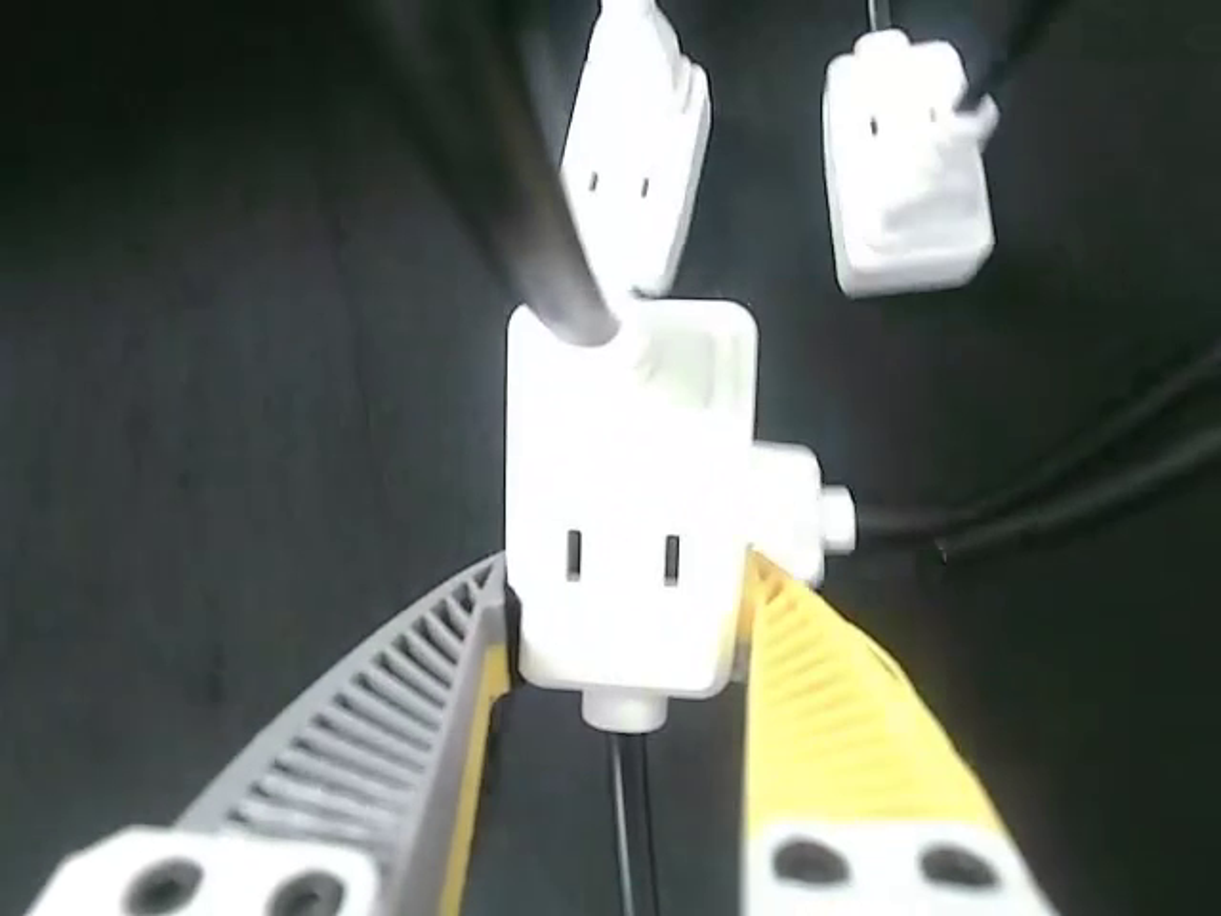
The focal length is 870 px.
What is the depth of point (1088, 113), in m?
0.195
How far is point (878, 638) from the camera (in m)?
0.188
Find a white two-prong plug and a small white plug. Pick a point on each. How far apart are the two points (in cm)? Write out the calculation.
White two-prong plug: pixel (641, 113), depth ≈ 19.3 cm
Small white plug: pixel (901, 153), depth ≈ 17.5 cm
Offset across the image ≈ 5.3 cm
Depth offset = 19.3 - 17.5 = 1.8 cm
Straight-line distance = sqrt(offset across the image^2 + depth offset^2) = sqrt(5.3^2 + 1.8^2) = 5.6 cm
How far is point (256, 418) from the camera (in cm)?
22.2
